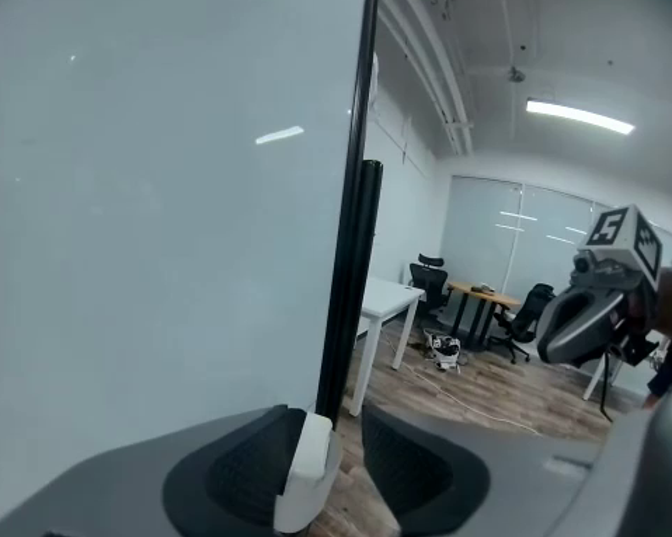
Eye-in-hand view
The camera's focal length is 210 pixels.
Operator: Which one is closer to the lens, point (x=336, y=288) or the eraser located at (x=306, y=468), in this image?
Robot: the eraser located at (x=306, y=468)
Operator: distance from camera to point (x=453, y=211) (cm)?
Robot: 327.5 cm
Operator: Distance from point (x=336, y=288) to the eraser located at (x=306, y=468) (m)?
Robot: 0.145 m
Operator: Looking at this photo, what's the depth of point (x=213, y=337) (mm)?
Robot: 99 mm
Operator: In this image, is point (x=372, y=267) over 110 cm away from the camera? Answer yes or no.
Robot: yes
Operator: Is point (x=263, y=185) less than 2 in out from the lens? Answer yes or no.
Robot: no
